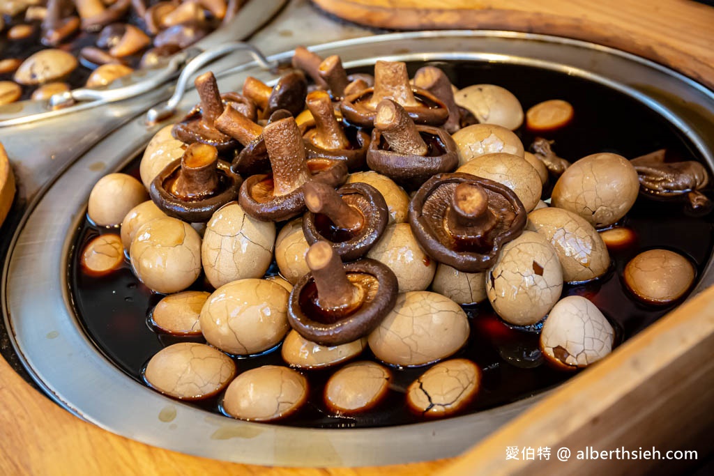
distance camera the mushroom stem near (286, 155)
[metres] 0.513 metres
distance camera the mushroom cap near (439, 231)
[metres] 0.502 metres
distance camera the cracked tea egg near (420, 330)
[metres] 0.482 metres
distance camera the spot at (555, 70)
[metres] 0.681 metres
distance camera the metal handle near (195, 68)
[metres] 0.695 metres
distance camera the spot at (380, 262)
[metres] 0.500 metres
